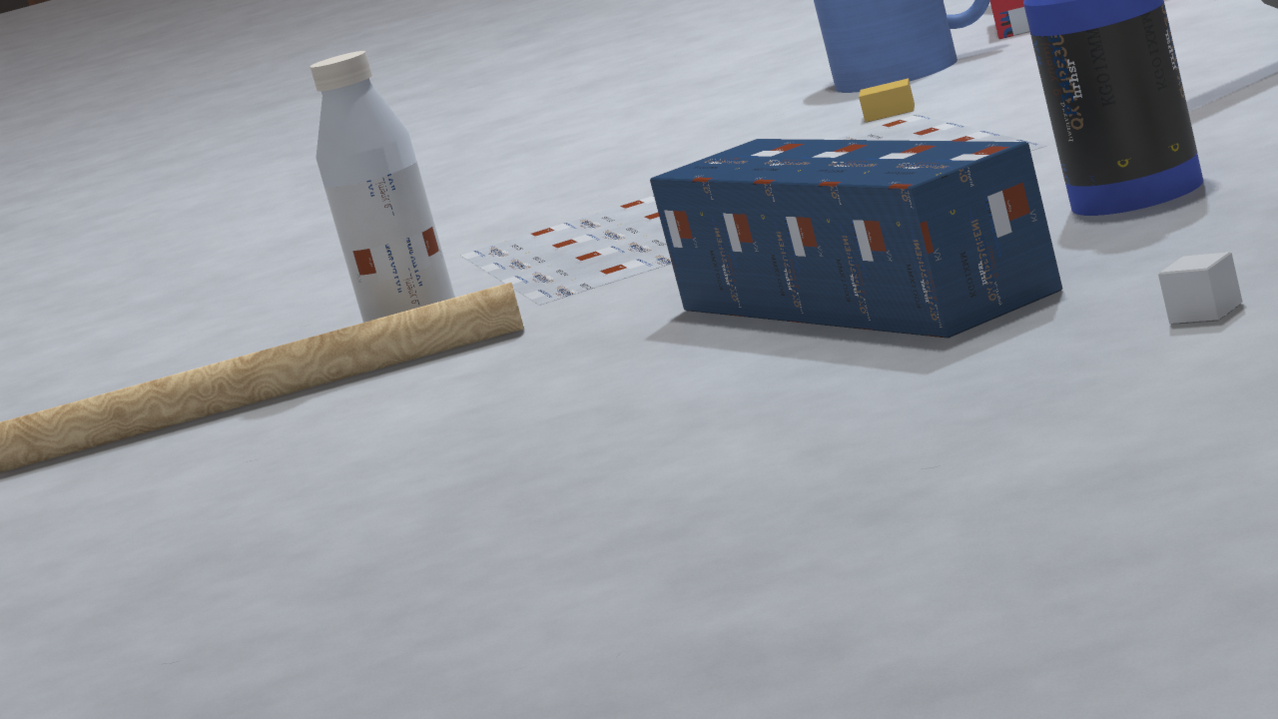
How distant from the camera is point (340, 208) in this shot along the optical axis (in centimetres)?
160.0

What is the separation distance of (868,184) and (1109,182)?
0.598 ft

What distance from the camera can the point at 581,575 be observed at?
113.8cm

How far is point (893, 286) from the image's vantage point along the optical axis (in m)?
1.36

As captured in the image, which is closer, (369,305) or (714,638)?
(714,638)

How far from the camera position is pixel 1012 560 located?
1.03 meters

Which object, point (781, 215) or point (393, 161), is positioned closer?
point (781, 215)

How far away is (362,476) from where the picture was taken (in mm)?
1370

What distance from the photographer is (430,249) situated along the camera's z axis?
161.0 cm

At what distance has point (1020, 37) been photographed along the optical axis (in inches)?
81.65

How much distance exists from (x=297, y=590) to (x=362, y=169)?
0.41m

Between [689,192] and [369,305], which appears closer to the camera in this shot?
[689,192]

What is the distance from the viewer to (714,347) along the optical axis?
143.6cm

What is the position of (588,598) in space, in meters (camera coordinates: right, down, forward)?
(-0.018, 0.086, 1.109)

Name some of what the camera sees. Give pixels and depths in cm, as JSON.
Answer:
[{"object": "cube", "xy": [1200, 288], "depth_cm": 124.9}, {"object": "bottle", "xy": [375, 194], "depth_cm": 159.1}]

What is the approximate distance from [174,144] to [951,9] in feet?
2.55

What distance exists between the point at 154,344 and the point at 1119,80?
63.2cm

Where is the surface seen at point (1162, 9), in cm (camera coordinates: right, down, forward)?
(25.2, -16.8, 147.9)
